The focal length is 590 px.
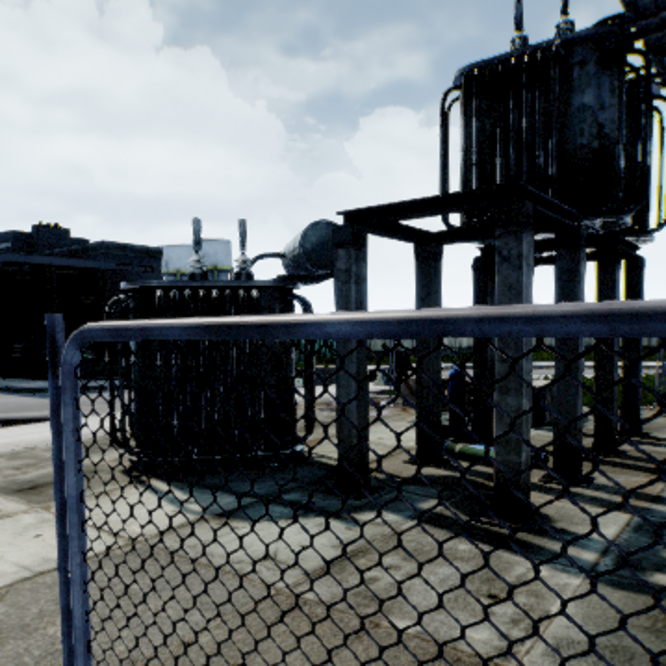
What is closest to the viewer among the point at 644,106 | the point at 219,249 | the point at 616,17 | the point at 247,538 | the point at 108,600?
the point at 108,600

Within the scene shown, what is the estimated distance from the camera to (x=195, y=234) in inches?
375

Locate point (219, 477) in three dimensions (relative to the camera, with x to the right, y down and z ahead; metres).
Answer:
(-1.70, 2.18, 8.64)

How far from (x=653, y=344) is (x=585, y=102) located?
41.9m

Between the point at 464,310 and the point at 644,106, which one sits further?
the point at 644,106

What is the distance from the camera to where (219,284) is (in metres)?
9.23

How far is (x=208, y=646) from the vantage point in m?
3.89

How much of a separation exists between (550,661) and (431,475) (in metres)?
4.93

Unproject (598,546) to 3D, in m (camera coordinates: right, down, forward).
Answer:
(2.59, 2.11, 5.73)

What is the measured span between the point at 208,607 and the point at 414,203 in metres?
4.93

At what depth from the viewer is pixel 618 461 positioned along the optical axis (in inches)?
374

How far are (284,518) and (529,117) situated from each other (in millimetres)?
7097

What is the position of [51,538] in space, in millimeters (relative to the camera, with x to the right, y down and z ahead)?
(-2994, 2192, 6051)

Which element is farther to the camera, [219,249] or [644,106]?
[219,249]

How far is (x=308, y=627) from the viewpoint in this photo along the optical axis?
4143 millimetres

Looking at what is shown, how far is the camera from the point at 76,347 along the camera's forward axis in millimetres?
2174

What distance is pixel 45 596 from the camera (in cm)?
468

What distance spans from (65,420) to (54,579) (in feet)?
12.0

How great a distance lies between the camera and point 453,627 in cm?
414

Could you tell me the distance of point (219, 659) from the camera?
3.73m

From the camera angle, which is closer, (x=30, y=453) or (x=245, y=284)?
(x=245, y=284)

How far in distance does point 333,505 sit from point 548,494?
2807 millimetres

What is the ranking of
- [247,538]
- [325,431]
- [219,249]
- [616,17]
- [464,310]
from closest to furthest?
[464,310]
[325,431]
[247,538]
[616,17]
[219,249]
